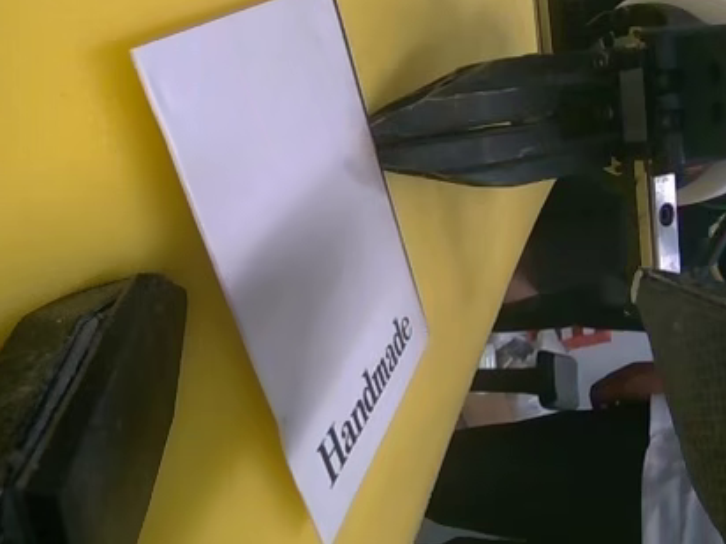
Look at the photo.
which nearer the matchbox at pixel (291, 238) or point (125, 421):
point (125, 421)
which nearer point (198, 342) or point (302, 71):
point (198, 342)
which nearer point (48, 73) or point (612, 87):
point (48, 73)
